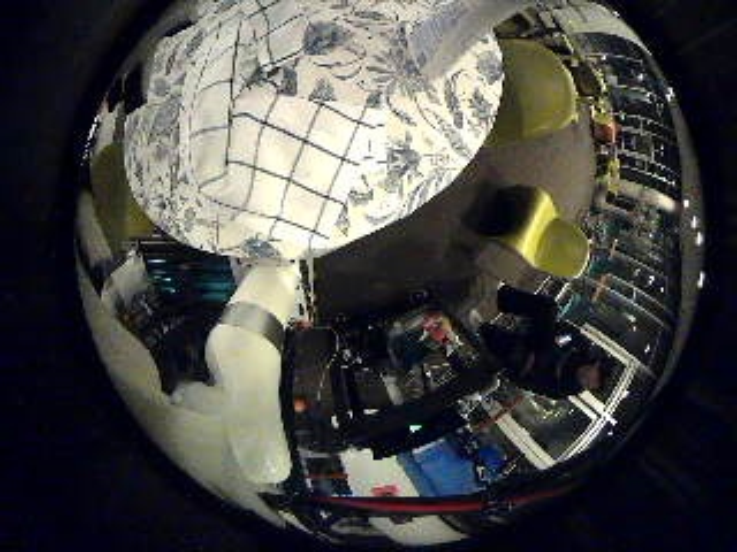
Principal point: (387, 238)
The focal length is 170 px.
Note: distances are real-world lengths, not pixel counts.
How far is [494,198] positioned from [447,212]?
1.670 ft

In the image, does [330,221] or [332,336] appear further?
[332,336]

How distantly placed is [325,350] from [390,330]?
1.479ft

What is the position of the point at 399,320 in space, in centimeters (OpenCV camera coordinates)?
(5.4, 61.4, 111.3)

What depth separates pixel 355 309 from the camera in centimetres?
125.6

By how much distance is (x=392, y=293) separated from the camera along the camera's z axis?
4.323ft

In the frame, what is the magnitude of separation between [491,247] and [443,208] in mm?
731

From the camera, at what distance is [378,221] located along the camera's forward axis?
0.273 meters

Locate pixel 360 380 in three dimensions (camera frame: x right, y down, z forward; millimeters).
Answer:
(-238, 1133, 1045)

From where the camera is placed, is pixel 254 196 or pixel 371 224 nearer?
pixel 254 196

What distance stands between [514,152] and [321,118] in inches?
70.73

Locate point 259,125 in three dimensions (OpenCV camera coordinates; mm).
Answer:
(-154, -124, 148)

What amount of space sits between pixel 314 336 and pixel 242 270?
0.979m

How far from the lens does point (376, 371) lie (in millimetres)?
1123

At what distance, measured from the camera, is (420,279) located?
1.342 m

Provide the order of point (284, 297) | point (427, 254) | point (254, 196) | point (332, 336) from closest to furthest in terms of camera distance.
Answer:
point (254, 196) → point (284, 297) → point (332, 336) → point (427, 254)

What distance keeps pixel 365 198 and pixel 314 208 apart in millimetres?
75

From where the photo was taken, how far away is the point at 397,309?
1.376 m

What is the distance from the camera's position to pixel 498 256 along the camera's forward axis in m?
1.613

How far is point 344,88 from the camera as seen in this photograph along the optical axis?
0.654 ft

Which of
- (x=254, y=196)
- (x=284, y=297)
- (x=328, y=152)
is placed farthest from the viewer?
(x=284, y=297)

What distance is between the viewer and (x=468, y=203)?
4.261ft

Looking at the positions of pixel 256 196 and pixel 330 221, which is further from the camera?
pixel 330 221
